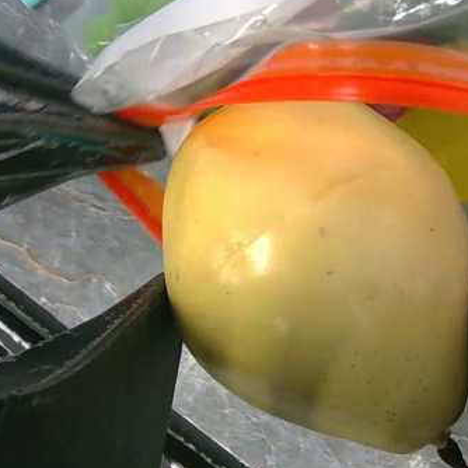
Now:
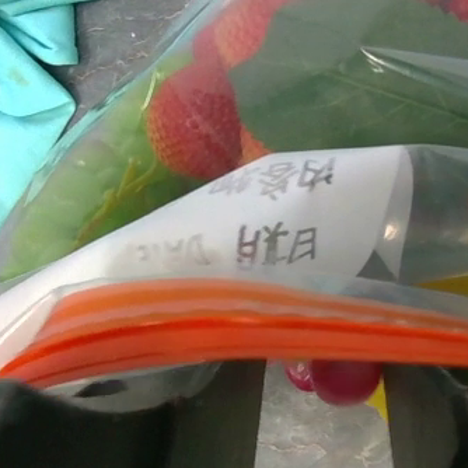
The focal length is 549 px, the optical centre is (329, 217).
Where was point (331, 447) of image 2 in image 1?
hidden
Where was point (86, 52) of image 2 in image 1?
out of view
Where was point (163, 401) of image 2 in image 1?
on the gripper
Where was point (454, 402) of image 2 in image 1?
on the gripper
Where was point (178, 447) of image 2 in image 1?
on the gripper
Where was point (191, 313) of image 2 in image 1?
moved
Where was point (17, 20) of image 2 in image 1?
out of view
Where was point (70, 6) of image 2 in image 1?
out of view
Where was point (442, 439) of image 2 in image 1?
on the gripper
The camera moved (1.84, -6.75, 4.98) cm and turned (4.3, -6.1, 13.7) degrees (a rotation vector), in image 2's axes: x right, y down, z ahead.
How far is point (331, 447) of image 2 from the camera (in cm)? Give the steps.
In image 1: hidden, so can't triangulate
Estimated depth: about 20.7 cm
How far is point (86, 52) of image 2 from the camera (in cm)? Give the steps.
In image 1: out of view, so can't triangulate
Estimated depth: about 26.3 cm
